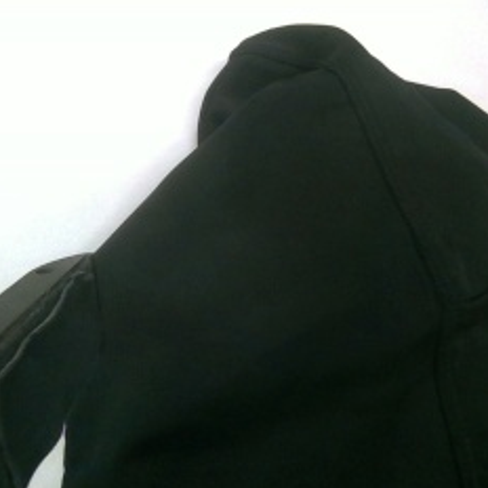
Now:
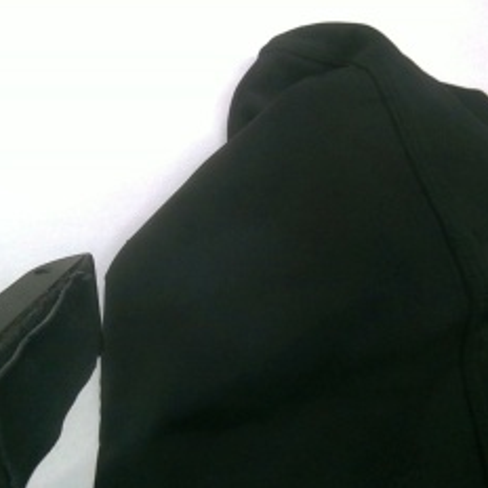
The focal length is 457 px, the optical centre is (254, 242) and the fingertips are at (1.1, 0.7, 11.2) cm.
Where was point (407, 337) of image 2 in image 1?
[384, 347]
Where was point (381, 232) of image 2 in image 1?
[358, 239]
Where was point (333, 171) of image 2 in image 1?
[307, 177]
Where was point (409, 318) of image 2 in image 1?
[386, 327]
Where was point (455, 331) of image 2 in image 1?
[428, 342]
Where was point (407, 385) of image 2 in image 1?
[384, 396]
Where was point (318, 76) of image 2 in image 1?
[287, 80]
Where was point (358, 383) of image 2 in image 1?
[334, 395]
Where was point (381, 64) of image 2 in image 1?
[350, 67]
